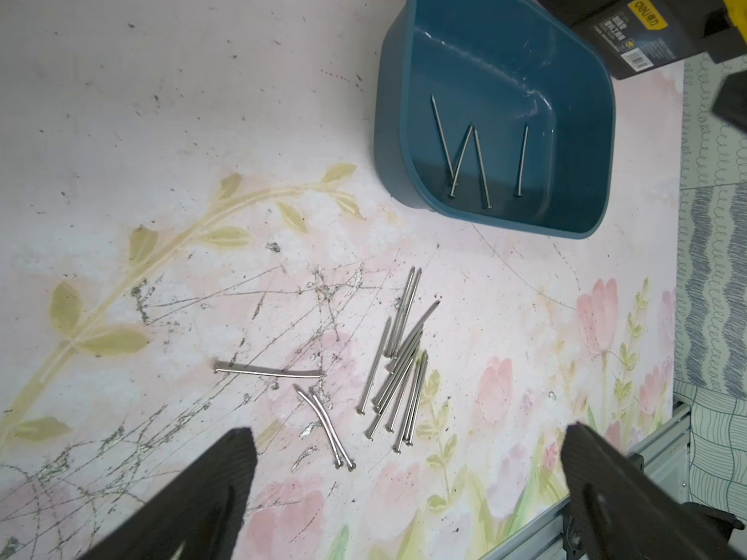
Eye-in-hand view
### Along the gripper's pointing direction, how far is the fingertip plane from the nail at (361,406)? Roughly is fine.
About 5 in

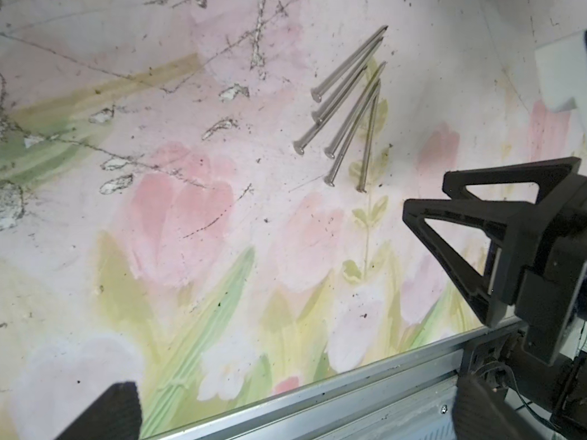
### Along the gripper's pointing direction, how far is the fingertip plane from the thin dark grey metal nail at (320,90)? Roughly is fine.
About 7 in

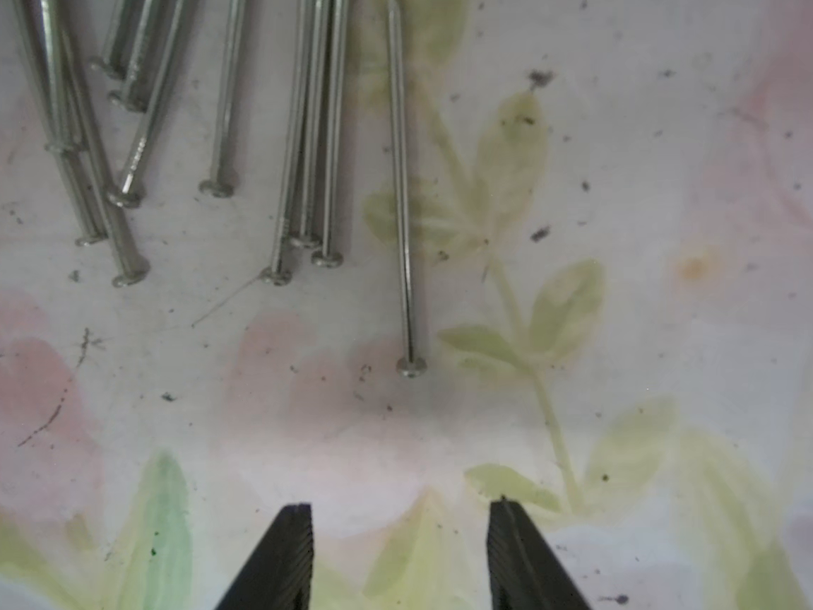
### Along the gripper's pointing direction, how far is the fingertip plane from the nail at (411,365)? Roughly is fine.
About 1 in

